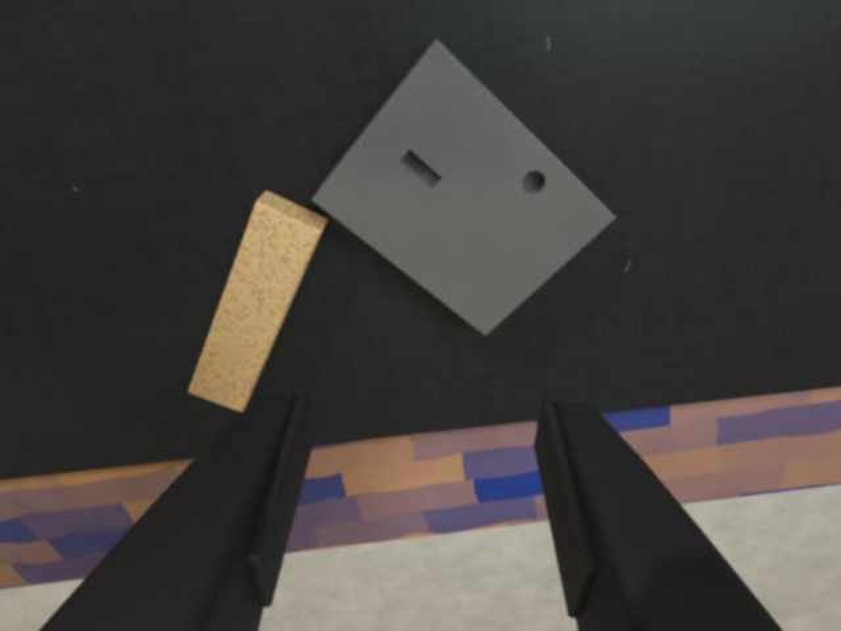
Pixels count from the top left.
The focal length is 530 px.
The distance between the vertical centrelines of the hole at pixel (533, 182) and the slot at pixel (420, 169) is 0.033 metres.
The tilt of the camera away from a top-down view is 30 deg.
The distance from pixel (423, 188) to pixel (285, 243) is 0.048 metres.
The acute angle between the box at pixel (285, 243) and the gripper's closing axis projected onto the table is 64 deg.
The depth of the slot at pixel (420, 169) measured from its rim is 0.004 metres.
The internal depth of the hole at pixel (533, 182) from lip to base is 0.005 metres.
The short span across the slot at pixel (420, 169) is 0.004 metres.
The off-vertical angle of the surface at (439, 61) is 90 deg.
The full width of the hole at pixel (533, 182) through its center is 0.007 metres.
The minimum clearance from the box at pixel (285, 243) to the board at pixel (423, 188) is 0.008 metres.
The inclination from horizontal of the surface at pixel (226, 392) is 0 deg.
